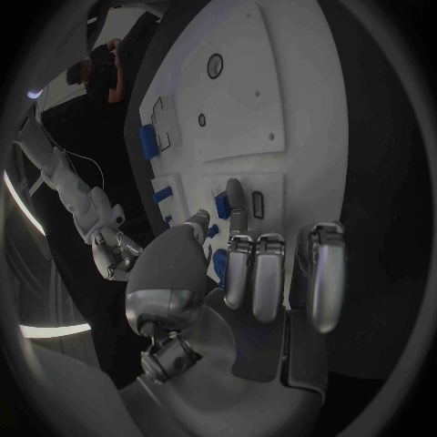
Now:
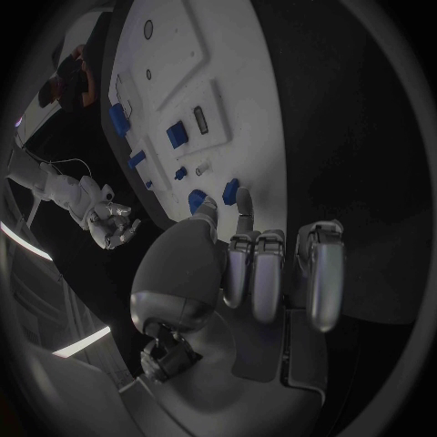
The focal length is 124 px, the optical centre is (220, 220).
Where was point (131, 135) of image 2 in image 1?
[158, 163]
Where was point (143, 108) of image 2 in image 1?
[181, 147]
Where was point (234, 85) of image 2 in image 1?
[301, 190]
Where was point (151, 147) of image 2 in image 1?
[181, 188]
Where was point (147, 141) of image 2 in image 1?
[178, 181]
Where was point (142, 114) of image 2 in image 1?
[179, 151]
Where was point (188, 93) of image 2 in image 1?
[248, 167]
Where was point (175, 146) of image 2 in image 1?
[222, 216]
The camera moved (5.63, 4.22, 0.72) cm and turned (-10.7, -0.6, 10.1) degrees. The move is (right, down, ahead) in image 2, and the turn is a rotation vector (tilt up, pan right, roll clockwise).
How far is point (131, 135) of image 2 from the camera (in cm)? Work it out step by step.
Same point in image 1: (158, 163)
Lens distortion: too large to triangulate
Depth by eye ≈ 23.3 cm
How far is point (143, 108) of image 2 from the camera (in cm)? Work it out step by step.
Same point in image 1: (181, 147)
Lens distortion: too large to triangulate
Depth by eye ≈ 16.0 cm
